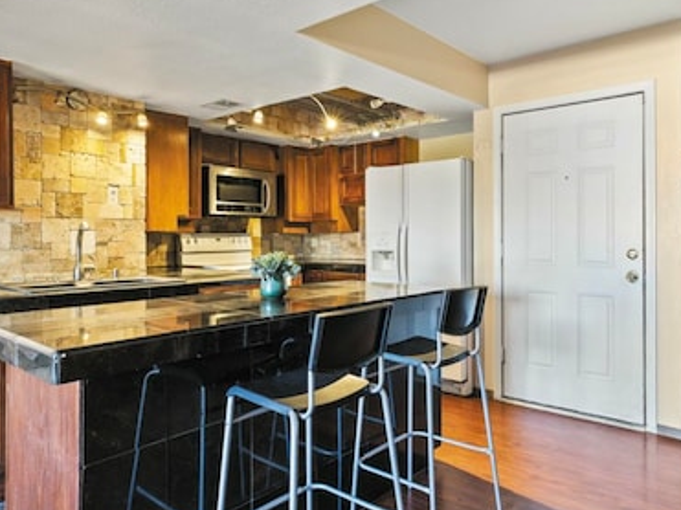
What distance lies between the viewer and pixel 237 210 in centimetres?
516

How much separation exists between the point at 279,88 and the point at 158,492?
264cm

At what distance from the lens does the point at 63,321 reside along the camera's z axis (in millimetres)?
1771

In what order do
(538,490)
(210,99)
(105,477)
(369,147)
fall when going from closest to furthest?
(105,477) < (538,490) < (210,99) < (369,147)

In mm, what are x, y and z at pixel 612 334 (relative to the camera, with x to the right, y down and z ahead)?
(1774, 519, 3443)

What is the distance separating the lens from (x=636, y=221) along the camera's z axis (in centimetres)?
334

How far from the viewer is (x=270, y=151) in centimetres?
557

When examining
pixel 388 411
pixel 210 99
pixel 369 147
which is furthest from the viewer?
pixel 369 147

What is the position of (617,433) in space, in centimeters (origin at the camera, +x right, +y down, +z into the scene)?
(174, 112, 332)

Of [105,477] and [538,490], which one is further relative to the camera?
[538,490]

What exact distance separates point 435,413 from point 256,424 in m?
1.33

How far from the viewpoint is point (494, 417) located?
11.9 ft

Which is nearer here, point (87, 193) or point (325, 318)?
point (325, 318)

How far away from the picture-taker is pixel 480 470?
2810 millimetres

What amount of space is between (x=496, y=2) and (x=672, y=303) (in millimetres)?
2081

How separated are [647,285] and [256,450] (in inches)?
104

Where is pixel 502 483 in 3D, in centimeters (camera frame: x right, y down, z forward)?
(81, 114, 268)

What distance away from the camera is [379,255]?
4.63 m

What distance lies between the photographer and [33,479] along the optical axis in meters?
1.72

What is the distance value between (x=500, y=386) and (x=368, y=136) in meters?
2.70

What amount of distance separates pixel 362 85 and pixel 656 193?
6.42 ft

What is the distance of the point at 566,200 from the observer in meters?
3.63

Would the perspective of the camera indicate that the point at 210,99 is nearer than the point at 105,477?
No
